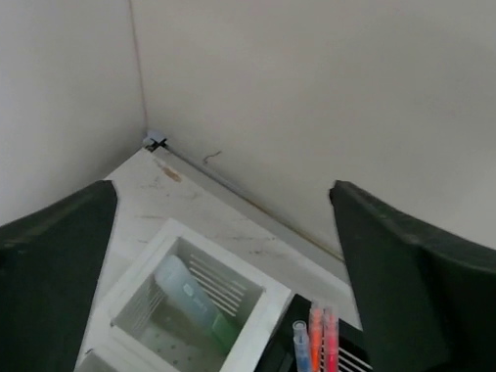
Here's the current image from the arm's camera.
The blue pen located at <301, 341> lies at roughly 236 mm from the camera.
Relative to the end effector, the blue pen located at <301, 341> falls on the right.
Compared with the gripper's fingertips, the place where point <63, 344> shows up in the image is lower.
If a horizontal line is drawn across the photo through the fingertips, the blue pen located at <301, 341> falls below it.
